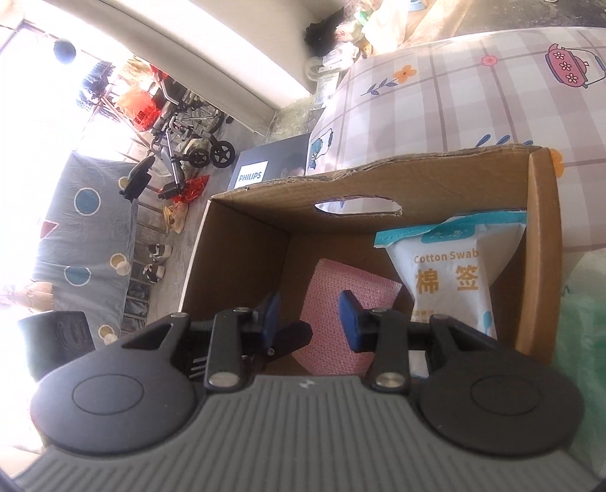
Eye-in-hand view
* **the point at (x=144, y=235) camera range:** 2.034 metres.
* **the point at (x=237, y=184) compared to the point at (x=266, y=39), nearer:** The point at (x=237, y=184).
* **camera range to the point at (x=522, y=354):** 0.055 metres.
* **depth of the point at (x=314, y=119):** 1.237 metres.
